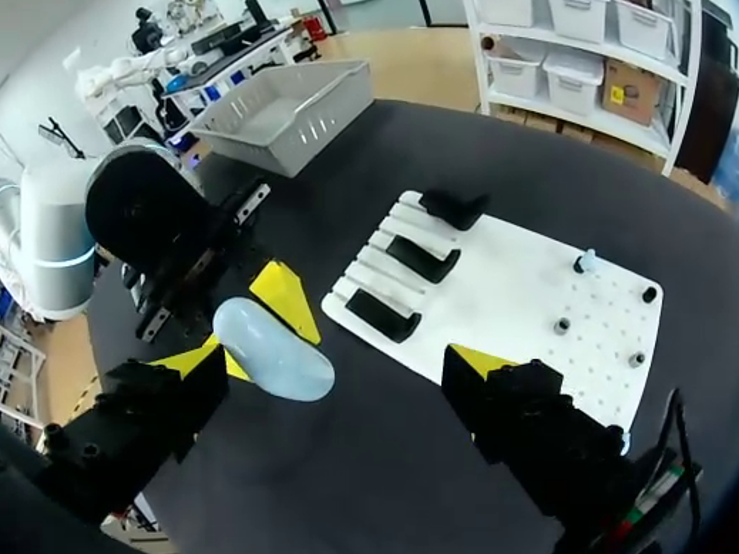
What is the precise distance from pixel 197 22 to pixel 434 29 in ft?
11.239

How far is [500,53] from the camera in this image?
111.3 cm

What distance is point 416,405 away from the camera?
8.52 inches

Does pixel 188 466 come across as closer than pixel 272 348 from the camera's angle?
No

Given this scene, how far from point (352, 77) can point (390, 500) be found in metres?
0.518

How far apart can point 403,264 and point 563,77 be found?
147.1 centimetres

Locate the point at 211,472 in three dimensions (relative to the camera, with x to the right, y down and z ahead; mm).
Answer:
(-148, 200, 222)

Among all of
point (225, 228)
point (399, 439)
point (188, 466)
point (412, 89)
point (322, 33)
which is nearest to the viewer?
point (225, 228)

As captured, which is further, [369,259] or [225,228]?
[369,259]

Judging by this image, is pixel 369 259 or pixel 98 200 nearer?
pixel 98 200

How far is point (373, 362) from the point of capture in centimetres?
24.4

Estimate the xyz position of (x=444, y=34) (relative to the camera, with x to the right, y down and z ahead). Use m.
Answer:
(0.868, -2.491, 2.333)

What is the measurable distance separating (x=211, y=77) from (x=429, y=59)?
1.841 m

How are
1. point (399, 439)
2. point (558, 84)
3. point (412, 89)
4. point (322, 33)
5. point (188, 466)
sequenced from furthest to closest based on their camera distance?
1. point (322, 33)
2. point (412, 89)
3. point (558, 84)
4. point (188, 466)
5. point (399, 439)

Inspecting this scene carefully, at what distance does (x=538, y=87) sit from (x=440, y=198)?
153.7 cm

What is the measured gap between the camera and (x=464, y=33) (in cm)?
226.3

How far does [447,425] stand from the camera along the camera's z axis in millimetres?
202

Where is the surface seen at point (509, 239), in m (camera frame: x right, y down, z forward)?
(0.128, -0.031, 0.254)

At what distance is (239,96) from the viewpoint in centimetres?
55.0

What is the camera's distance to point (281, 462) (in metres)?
0.217

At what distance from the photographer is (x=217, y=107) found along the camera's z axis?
52.6 cm

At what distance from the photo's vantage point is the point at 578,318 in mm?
200

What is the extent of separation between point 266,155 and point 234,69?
1447mm
